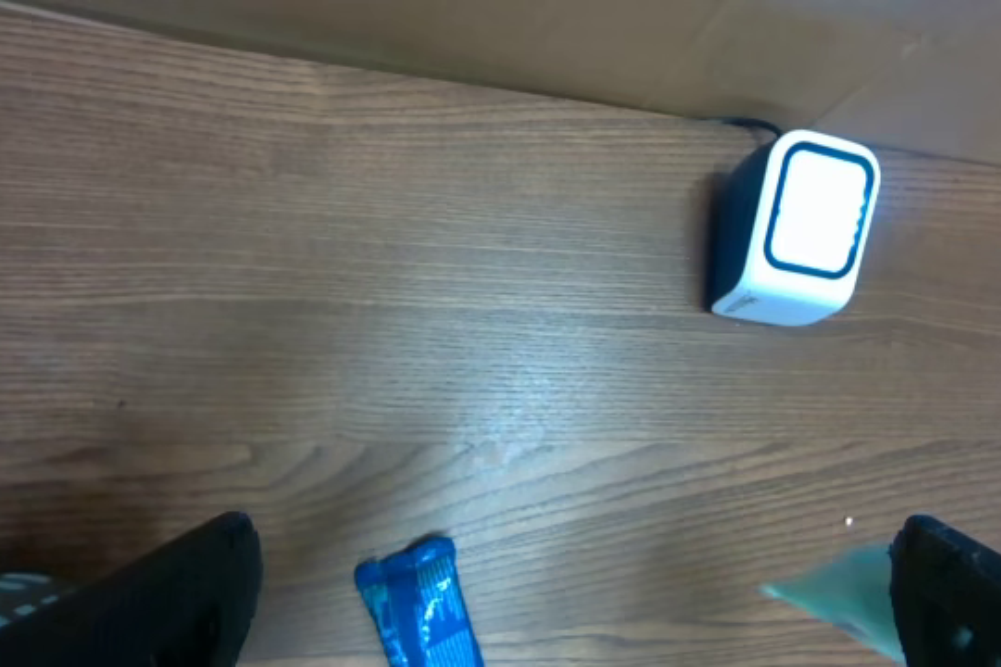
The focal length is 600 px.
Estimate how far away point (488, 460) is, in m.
0.397
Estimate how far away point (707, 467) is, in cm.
44.0
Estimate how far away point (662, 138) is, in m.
0.474
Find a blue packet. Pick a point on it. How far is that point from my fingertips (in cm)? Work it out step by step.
Where the fingertips would meet: at (563, 548), depth ≈ 9.5 cm
Blue packet: at (406, 584), depth ≈ 35.3 cm
Ahead = object depth − fingertip depth = 35.3 − 9.5 = 25.8 cm
Right of the fingertips ≈ -9.5 cm
Down from the fingertips ≈ 11.3 cm
Total distance = √(ahead² + right² + down²) = √(25.8² + (-9.5)² + 11.3²) = 29.7 cm
